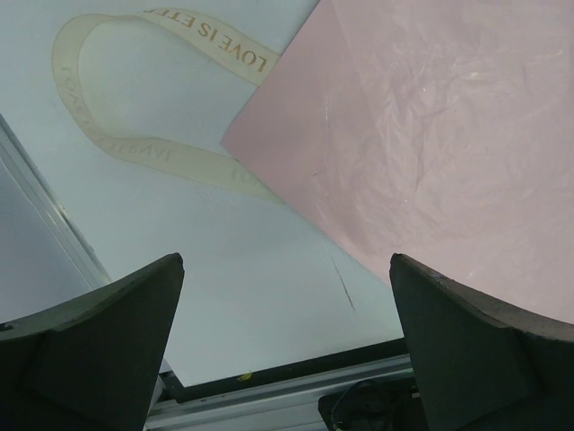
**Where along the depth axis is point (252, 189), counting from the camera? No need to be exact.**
271 millimetres

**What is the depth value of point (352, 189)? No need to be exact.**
261 millimetres

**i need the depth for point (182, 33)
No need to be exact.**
229 millimetres

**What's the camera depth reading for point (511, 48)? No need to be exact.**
217 millimetres

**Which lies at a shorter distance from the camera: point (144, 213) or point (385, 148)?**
point (385, 148)

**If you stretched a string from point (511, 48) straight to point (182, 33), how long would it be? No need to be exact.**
210 millimetres

